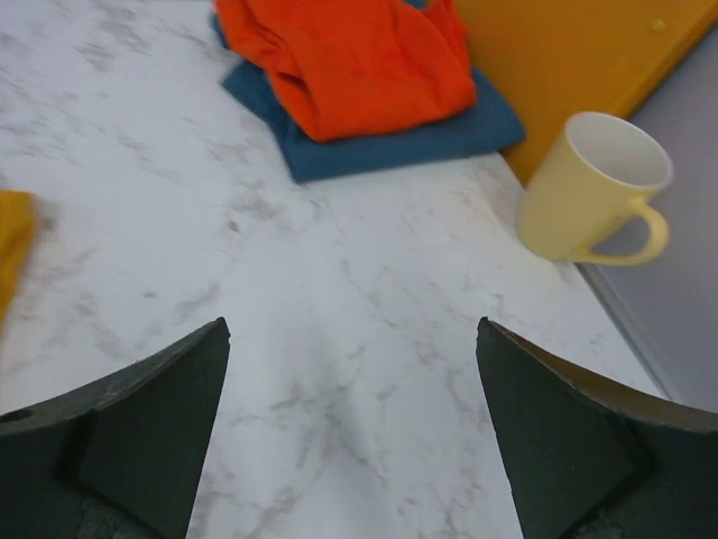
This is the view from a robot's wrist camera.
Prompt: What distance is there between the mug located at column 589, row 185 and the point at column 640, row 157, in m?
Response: 0.064 metres

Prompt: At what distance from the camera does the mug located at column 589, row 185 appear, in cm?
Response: 30.4 centimetres

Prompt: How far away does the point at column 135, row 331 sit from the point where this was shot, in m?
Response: 0.280 metres

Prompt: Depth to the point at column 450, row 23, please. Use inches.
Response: 16.5 inches

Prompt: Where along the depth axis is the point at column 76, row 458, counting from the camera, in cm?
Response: 6.9 centimetres

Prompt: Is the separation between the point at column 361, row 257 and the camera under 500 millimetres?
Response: yep

